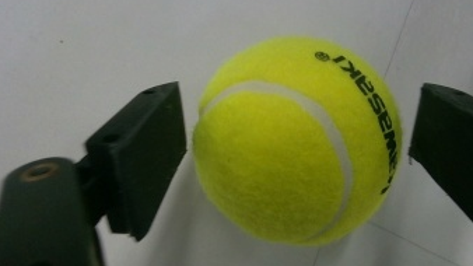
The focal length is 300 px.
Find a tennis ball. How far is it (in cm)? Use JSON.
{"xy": [297, 133], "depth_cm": 7.2}
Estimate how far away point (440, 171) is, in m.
0.088
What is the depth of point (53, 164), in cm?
6.8
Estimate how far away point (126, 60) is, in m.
0.133
